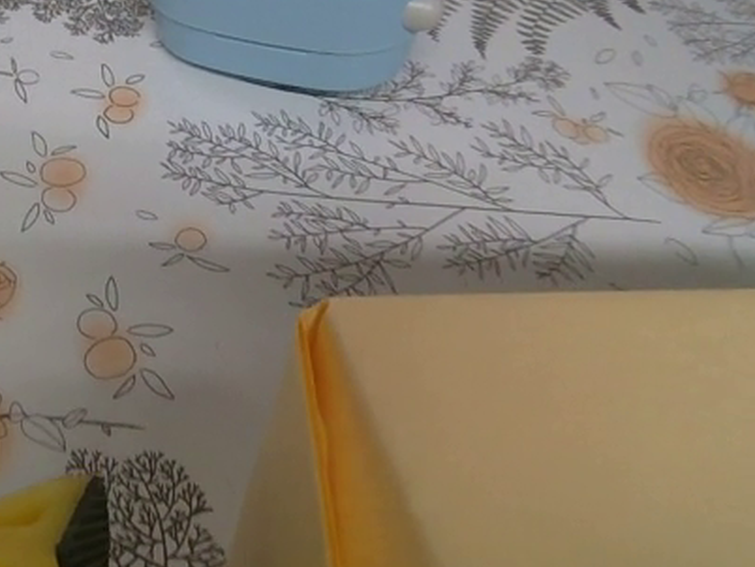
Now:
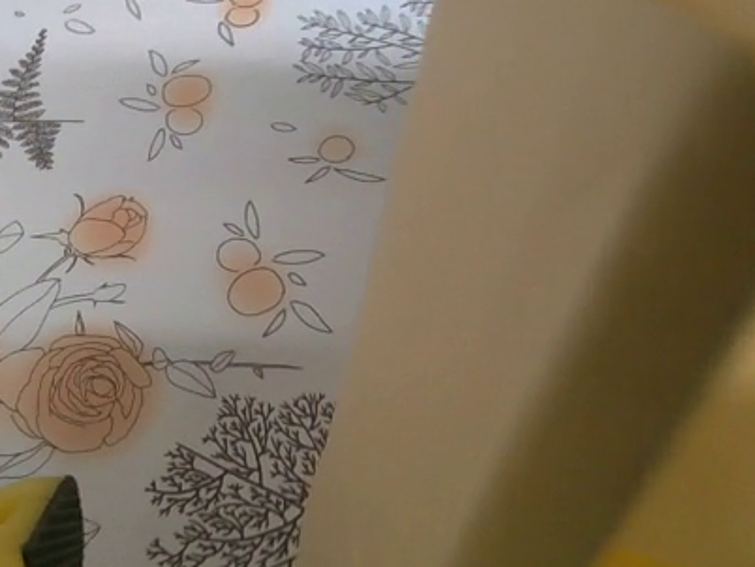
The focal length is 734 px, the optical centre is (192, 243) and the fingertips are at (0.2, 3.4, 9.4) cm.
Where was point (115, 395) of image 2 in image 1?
out of view
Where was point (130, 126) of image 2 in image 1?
[7, 197]
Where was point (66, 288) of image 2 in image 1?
out of view
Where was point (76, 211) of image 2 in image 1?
out of view
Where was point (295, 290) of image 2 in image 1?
[145, 359]
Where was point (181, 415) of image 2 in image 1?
[31, 466]
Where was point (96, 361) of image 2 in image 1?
out of view
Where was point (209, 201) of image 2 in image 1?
[74, 273]
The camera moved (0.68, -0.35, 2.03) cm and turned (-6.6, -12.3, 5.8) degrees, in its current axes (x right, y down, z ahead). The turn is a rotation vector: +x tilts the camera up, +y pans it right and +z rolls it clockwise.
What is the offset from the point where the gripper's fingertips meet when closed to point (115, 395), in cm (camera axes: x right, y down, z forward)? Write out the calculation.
Same point in image 1: out of view, so can't triangulate
Depth ≈ 15.5 cm
Right of the camera = (x − centre x) × depth / focal length = (115 − 192) × 15.5 / 734 = -1.6 cm
Down from the camera = (y − centre y) × depth / focal length = (395 − 243) × 15.5 / 734 = 3.2 cm
Offset = (right, down, depth) − fingertips = (-1.6, 3.2, 15.5) − (0.2, 3.4, 9.4) = (-1.8, -0.2, 6.1) cm
Would the fingertips close on that exact spot? no
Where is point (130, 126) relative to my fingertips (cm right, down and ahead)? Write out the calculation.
Same point in image 1: (7, 197)
Lens distortion: small
With the camera's turn undone = (7, 197) rotated by (6.6, 12.3, -5.8) degrees = (159, 125)
Parallax in x = 159 − 130 = 29 px
Pixels from centre = 159 − 192 = -33 px
Depth = (focal length × move right − pixels from centre × move ahead) / parallax = (734 × 0.68 − (-33) × 2.03) / 29 = (499.12 − (-66.99)) / 29 = 566.11 / 29 = 19.5 cm
Right of the camera = (x − centre x) × depth / focal length = (130 − 192) × 19.5 / 734 = -1.6 cm
Down from the camera = (y − centre y) × depth / focal length = (126 − 243) × 19.5 / 734 = -3.1 cm
Offset = (right, down, depth) − fingertips = (-1.6, -3.1, 19.5) − (0.2, 3.4, 9.4) = (-1.8, -6.5, 10.1) cm
Would the fingertips close on that exact spot? no
